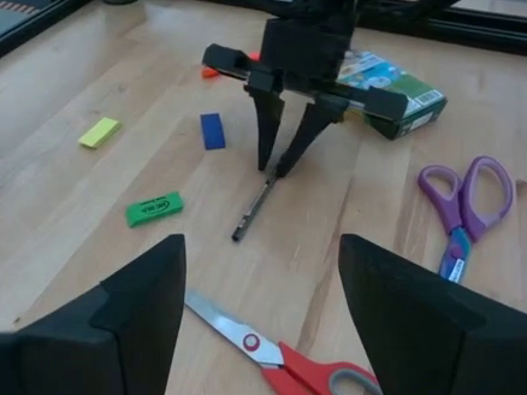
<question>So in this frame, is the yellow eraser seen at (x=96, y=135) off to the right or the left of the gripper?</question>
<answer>Left</answer>
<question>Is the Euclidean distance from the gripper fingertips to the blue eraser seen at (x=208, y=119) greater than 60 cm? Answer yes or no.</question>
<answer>No</answer>
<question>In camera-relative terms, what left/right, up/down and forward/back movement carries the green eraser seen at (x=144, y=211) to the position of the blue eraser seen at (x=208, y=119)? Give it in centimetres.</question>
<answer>5.1 cm right, then 9.2 cm up, then 8.2 cm forward</answer>
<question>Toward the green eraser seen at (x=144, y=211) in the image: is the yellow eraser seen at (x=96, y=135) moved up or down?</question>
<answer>Down</answer>
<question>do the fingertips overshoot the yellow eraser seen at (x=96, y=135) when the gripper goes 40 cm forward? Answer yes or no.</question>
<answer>Yes</answer>
